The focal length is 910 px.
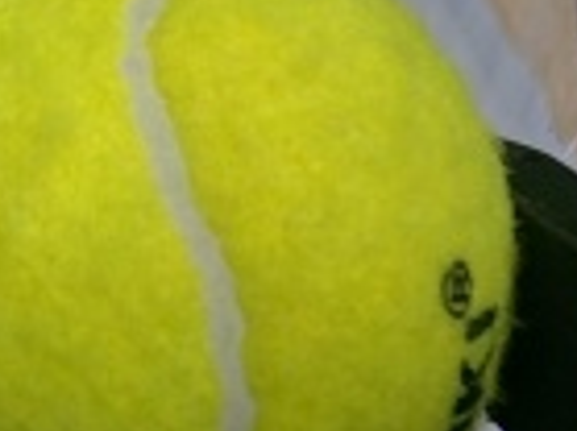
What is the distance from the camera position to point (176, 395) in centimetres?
6.3

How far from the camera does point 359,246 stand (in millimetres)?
67

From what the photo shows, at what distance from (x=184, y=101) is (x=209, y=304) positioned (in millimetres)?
14

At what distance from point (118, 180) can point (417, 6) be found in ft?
1.17

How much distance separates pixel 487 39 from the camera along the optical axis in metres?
0.41

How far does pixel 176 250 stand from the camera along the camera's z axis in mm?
62

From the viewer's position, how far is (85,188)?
0.06m

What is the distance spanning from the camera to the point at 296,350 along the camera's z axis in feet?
0.21

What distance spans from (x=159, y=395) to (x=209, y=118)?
1.9cm

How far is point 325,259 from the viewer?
6.5 centimetres

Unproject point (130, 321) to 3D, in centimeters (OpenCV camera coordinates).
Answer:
(-1.1, 0.7, 6.2)

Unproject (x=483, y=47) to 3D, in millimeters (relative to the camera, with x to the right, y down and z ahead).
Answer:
(79, -71, 406)

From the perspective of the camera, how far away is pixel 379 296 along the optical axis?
0.222 feet

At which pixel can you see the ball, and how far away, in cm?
[155, 259], 6.1 cm
